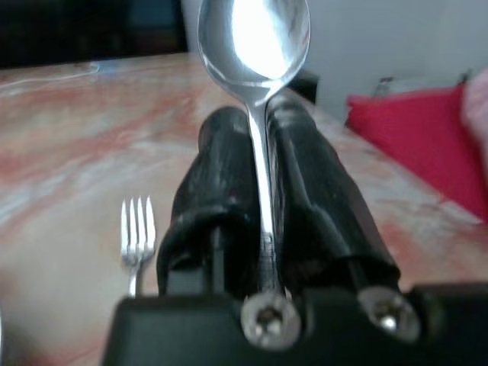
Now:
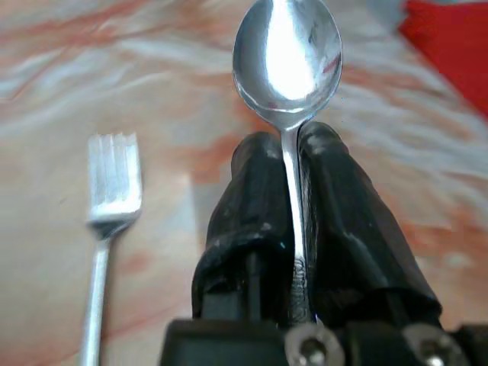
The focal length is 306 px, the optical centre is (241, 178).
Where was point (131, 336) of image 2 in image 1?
hidden
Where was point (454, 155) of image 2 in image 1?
[381, 189]
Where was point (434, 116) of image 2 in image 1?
[365, 165]
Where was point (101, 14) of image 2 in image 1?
[118, 128]
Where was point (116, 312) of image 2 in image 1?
hidden
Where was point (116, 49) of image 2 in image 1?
[131, 149]
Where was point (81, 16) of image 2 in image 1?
[105, 131]
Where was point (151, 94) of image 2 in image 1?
[158, 175]
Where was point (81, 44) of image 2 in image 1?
[106, 149]
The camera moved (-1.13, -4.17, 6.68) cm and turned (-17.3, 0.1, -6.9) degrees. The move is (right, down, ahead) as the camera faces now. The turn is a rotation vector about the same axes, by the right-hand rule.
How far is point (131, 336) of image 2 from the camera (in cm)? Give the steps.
In image 1: hidden, so can't triangulate
Depth: about 11.6 cm
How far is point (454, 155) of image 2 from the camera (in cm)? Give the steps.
In image 1: (381, 189)
Lens distortion: small
Corrected for the turn = (381, 189) rotated by (17.3, -0.1, 6.9) degrees = (387, 112)
Parallax in x = 387 - 454 = -67 px
Pixels from centre = 387 - 241 = 146 px
Depth = (focal length * move right - pixels from centre * move ahead) / parallax = (306 * (-1.13) - 146 * 6.68) / (-67) = (-345.78 - 975.28) / (-67) = -1321.06 / (-67) = 19.7 cm
